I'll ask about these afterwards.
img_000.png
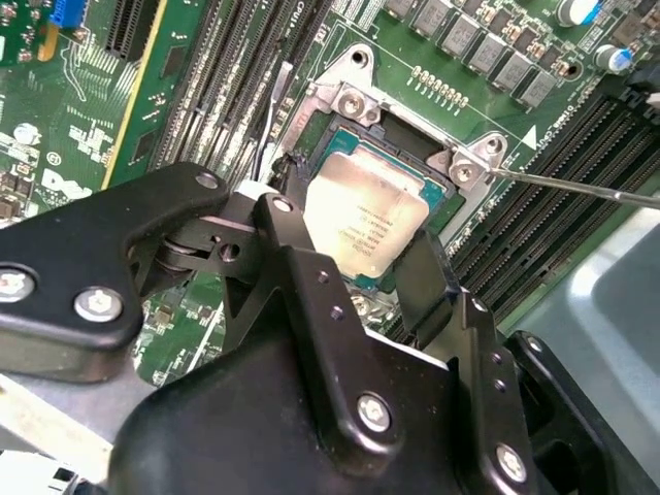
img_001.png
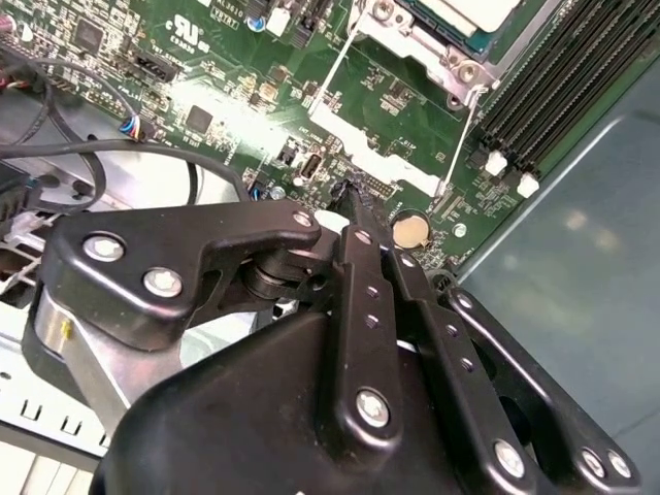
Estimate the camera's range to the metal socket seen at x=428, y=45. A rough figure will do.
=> 18 centimeters.
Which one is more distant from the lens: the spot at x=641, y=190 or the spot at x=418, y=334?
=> The spot at x=641, y=190.
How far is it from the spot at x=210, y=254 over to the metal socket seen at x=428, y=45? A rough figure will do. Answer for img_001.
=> 14 centimeters.
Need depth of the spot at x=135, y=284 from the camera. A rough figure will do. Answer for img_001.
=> 7 centimeters.
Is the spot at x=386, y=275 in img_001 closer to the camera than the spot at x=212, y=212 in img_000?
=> No.
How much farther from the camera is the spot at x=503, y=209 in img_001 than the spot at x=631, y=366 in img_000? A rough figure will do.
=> 9 centimeters.
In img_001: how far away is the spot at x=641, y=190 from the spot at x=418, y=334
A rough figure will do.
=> 12 centimeters.
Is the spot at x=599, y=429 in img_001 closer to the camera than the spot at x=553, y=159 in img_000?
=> Yes.
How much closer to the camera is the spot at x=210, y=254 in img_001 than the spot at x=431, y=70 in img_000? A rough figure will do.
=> 5 centimeters.
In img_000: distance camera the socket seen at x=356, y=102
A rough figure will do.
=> 13 centimeters.
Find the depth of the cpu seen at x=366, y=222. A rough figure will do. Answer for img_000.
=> 15 centimeters.
